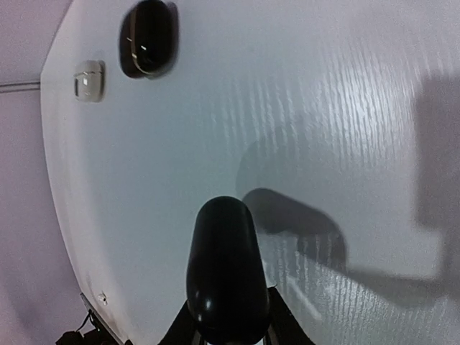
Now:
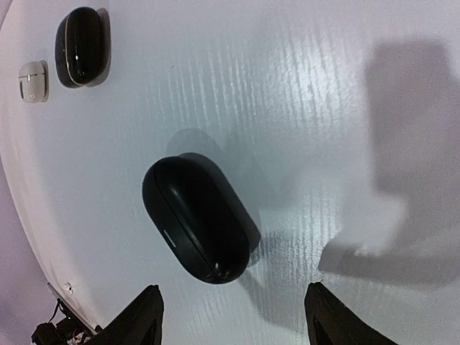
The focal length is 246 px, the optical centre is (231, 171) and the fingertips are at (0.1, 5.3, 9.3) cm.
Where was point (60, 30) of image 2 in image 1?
[127, 19]
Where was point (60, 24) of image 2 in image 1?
[126, 14]
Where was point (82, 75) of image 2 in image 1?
[148, 63]
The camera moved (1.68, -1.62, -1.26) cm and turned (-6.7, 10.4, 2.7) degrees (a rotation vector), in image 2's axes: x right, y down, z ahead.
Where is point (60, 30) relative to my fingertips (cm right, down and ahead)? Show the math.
Same point in image 1: (127, 19)
Lens distortion: too large to triangulate
Depth by eye: about 11.3 cm
Right of the camera: about -11.0 cm
Down from the camera: about -9.1 cm
Offset = (right, down, depth) - fingertips = (-11.0, -9.1, 11.3) - (0.1, 5.3, 9.3) = (-11.1, -14.4, 2.0) cm
Between the fingers? no
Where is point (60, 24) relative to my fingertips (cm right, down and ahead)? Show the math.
Same point in image 1: (126, 14)
Lens distortion: too large to triangulate
Depth by eye: about 11.5 cm
Right of the camera: about -11.3 cm
Down from the camera: about -9.8 cm
Offset = (right, down, depth) - fingertips = (-11.3, -9.8, 11.5) - (0.1, 5.3, 9.3) = (-11.4, -15.1, 2.2) cm
Between the fingers? no
